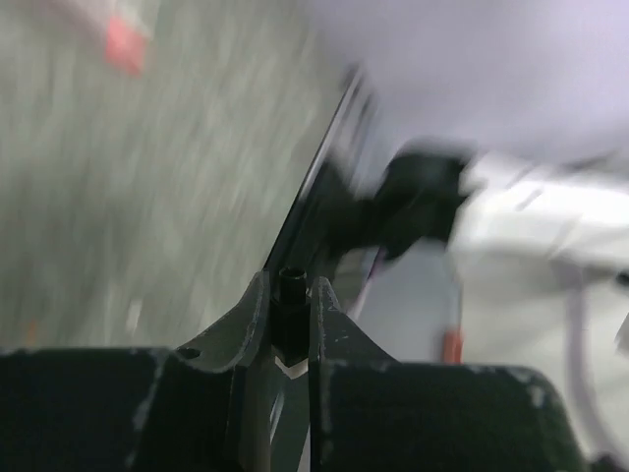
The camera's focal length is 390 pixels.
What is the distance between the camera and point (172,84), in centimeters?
30.1cm.

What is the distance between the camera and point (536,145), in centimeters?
57.3cm.

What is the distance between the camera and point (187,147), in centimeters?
30.1cm.

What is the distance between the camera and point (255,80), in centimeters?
39.8cm.

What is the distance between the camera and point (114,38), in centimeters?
26.4cm.

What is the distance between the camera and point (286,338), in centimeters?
12.0cm.

